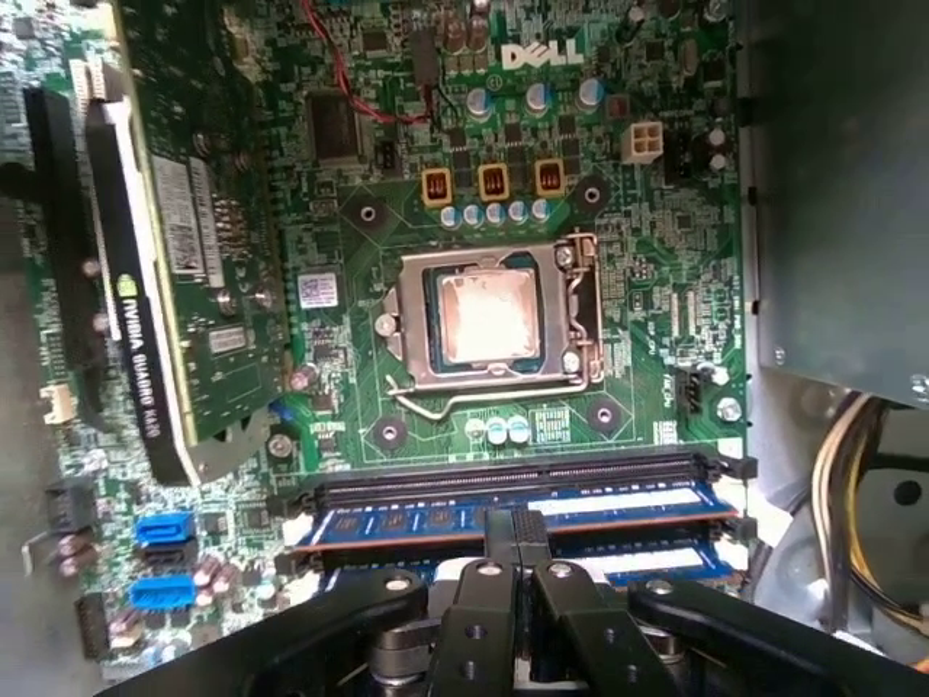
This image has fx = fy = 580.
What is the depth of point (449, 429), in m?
0.20
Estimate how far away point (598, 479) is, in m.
0.20
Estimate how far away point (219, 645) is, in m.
0.09
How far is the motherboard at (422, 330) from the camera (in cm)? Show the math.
Real size: about 24.3 cm
Opposite edges: (40, 341), (741, 322)
Apparent size = sqrt((741 - 40)^2 + (341 - 322)^2) = 701 px
Distance = focal length * real size / apparent size = 580 * 24.3 / 701 = 20.1 cm
